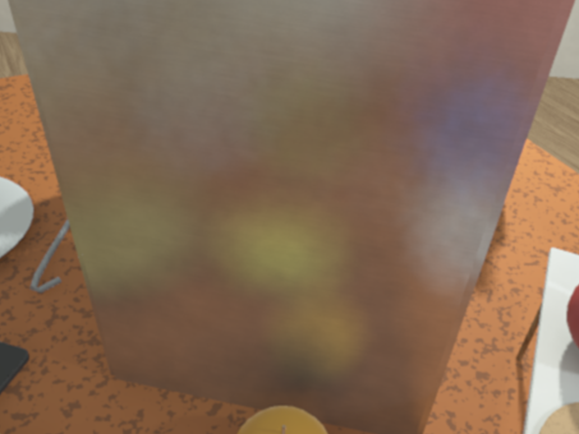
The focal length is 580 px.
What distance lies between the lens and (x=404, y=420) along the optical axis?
19.63 inches

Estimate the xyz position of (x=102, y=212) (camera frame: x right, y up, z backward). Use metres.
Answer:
(-0.133, 0.003, -0.427)

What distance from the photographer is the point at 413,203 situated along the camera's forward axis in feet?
1.176

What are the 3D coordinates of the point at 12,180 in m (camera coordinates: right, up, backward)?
(-0.365, 0.047, -0.802)

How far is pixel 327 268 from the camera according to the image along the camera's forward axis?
40.9 centimetres

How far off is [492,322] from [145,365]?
37.1 cm

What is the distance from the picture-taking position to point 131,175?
39.9 cm

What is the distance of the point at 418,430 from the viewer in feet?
1.670

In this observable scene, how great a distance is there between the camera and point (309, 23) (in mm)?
307

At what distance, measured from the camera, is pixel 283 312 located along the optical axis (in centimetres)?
44.8

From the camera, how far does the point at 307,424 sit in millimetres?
448

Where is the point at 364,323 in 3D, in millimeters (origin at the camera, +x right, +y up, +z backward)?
(57, -81, -435)

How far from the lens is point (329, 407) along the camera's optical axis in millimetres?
512
